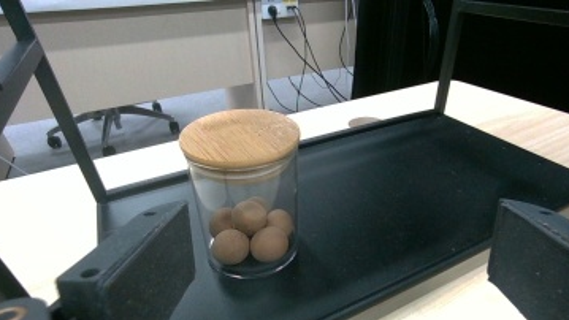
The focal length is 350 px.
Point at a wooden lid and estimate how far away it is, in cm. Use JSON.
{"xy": [238, 138], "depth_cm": 18.8}
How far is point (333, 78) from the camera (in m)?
2.111
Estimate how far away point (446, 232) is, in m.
0.254
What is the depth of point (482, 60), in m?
1.047
